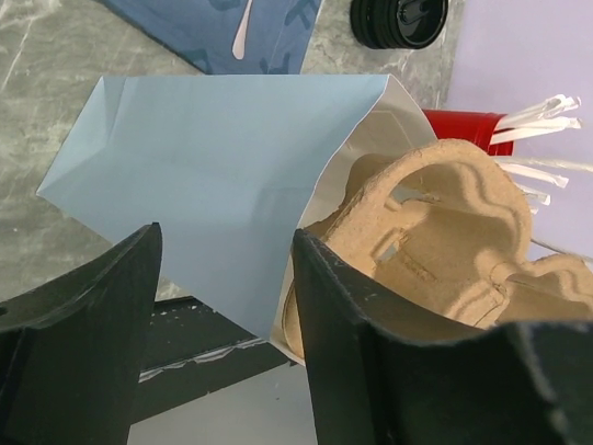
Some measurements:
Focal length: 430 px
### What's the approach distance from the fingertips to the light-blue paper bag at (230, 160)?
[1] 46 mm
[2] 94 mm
1

